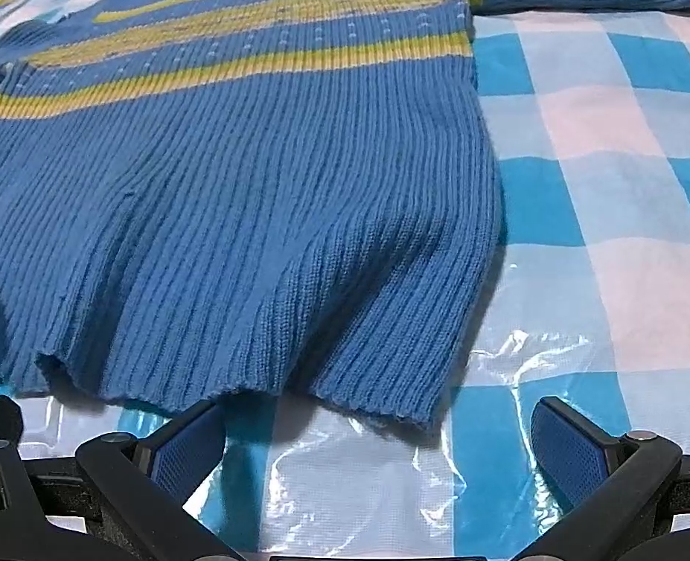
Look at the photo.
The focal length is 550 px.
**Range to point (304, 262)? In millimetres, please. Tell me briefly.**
Seen from the camera, point (304, 262) lies at a depth of 173 millimetres.

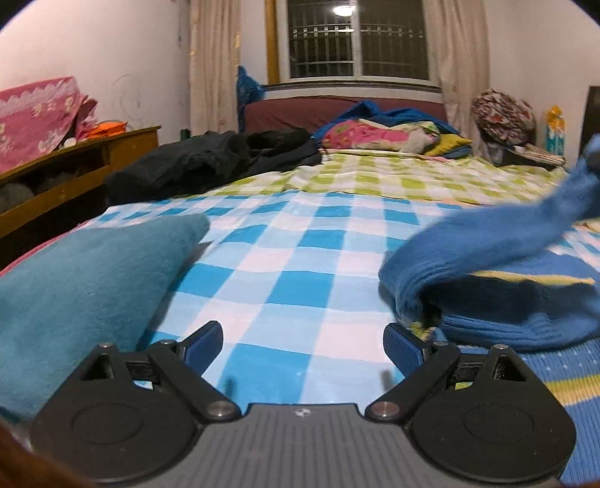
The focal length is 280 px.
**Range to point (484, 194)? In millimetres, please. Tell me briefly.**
Seen from the camera, point (484, 194) lies at a depth of 566 millimetres.

